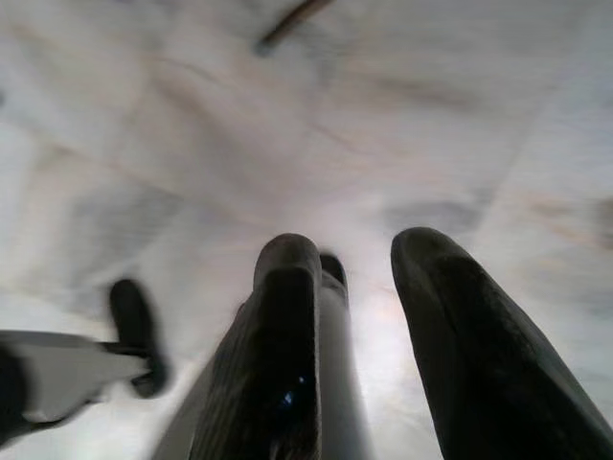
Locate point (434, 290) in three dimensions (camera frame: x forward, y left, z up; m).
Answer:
(0.073, -0.024, -0.012)

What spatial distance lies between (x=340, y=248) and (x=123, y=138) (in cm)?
43.2

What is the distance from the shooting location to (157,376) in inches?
22.09

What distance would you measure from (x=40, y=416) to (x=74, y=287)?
1.108 feet

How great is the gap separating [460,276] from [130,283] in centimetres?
64.0

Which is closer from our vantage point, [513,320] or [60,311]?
[513,320]

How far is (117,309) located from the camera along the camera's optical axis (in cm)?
57.6

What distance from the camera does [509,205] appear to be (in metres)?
0.621

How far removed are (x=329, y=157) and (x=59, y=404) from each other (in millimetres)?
472

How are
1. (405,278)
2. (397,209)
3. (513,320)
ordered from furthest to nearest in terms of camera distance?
(397,209) > (405,278) > (513,320)

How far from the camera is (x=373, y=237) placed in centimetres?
62.2

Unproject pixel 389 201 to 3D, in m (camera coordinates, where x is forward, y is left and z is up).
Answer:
(0.621, -0.131, 0.042)

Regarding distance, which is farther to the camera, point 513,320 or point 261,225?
point 261,225

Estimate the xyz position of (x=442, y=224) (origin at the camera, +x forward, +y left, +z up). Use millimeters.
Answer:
(619, -215, 6)

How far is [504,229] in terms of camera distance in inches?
24.39

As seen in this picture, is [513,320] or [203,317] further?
[203,317]

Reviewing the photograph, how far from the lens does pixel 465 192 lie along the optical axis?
0.621 meters

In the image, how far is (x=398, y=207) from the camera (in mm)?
620

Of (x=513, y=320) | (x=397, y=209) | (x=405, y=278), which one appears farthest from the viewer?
(x=397, y=209)

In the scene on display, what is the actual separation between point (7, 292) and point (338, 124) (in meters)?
0.618

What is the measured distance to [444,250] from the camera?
8.2 cm

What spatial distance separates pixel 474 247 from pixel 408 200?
0.130m

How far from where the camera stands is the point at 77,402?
0.395 metres
